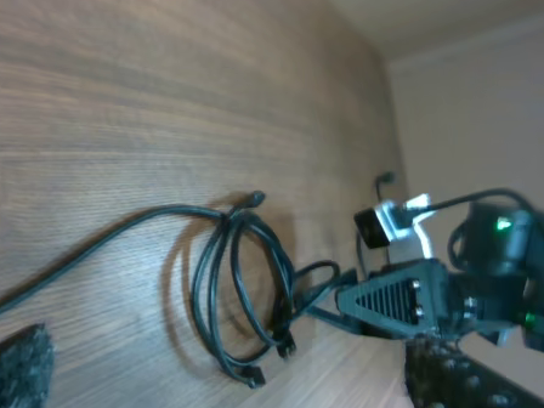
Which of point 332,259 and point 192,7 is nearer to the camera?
point 192,7

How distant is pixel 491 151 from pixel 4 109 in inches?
35.72

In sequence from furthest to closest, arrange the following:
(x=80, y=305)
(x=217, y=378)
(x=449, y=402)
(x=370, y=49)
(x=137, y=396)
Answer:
(x=370, y=49), (x=217, y=378), (x=137, y=396), (x=80, y=305), (x=449, y=402)

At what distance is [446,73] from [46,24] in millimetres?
891

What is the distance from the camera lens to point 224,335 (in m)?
0.284

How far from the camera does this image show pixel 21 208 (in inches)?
6.73

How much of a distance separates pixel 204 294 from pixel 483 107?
82.1 cm

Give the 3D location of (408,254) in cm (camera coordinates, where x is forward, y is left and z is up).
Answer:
(37.3, -12.4, -4.6)

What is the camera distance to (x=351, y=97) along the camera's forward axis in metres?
0.640

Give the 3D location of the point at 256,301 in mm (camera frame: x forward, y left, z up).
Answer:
(328, 13, -82)

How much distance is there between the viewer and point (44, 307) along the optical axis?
6.85 inches

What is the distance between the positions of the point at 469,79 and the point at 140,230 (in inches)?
34.36

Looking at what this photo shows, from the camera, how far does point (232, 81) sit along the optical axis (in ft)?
1.125

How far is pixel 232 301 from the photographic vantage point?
11.76 inches

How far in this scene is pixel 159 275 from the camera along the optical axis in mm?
239

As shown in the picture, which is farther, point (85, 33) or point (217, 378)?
point (217, 378)

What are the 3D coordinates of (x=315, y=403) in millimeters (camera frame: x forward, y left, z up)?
(389, -42, -197)

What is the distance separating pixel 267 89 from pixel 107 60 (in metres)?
0.196

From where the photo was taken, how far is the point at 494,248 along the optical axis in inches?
14.45

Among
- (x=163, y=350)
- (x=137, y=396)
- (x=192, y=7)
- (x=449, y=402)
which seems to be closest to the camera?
(x=449, y=402)

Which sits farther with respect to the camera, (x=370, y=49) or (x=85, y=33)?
(x=370, y=49)

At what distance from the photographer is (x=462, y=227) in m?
0.399

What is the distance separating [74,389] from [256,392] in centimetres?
16.5
